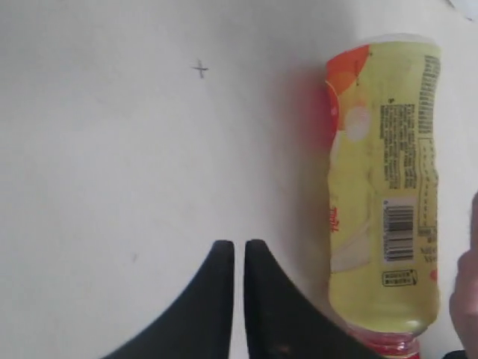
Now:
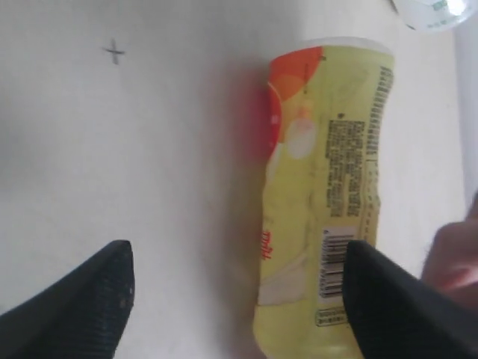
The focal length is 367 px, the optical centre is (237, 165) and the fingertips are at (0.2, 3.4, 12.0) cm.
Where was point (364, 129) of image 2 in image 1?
[414, 111]
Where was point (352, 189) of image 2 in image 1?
[408, 164]
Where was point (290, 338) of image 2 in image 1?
[360, 297]
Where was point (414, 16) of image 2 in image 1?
[472, 9]
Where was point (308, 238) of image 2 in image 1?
[369, 209]
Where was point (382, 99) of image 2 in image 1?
[430, 84]
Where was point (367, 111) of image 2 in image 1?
[415, 95]
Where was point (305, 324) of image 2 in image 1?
[372, 285]
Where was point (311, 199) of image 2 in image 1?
[370, 175]
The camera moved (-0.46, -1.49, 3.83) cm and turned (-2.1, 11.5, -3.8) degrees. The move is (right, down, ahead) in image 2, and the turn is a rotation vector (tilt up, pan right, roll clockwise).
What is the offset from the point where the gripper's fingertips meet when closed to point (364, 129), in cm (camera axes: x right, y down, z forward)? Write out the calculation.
Match in image 1: (414, 111)
Lens distortion: small
Without the rotation = (414, 111) rotated by (2.1, -11.5, 3.8) degrees = (334, 110)
Disparity in x = 334 - 364 = -30 px
Pixels from centre = 334 - 237 = 97 px
Depth = (focal length · move right - pixels from centre · move ahead) / disparity = (367 · (-0.46) - 97 · 3.83) / (-30) = (-168.82 - 371.51) / (-30) = -540.33 / (-30) = 18.0 cm
Right of the camera = (x - centre x) · depth / focal length = (364 - 237) · 18.0 / 367 = 6.2 cm
Down from the camera = (y - centre y) · depth / focal length = (129 - 165) · 18.0 / 367 = -1.8 cm
From the fingertips = (right, down, depth) - fingertips = (6.2, -1.8, 18.0) - (0.2, 3.4, 12.0) = (6.0, -5.2, 6.0) cm
Would the fingertips close on that exact spot? no
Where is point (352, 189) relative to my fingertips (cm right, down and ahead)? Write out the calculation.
Match in image 1: (408, 164)
Lens distortion: small
Without the rotation = (408, 164) rotated by (2.1, -11.5, 3.8) degrees = (325, 159)
Disparity in y = 159 - 189 = -30 px
Pixels from centre = 159 - 165 = -6 px
Depth = (focal length · move down - pixels from centre · move ahead) / disparity = (367 · (-1.49) - (-6) · 3.83) / (-30) = (-546.83 - (-22.98)) / (-30) = -523.85 / (-30) = 17.5 cm
Right of the camera = (x - centre x) · depth / focal length = (352 - 237) · 17.5 / 367 = 5.5 cm
Down from the camera = (y - centre y) · depth / focal length = (189 - 165) · 17.5 / 367 = 1.1 cm
From the fingertips = (right, down, depth) - fingertips = (5.5, 1.1, 17.5) - (0.2, 3.4, 12.0) = (5.3, -2.3, 5.5) cm
Would the fingertips close on that exact spot? no
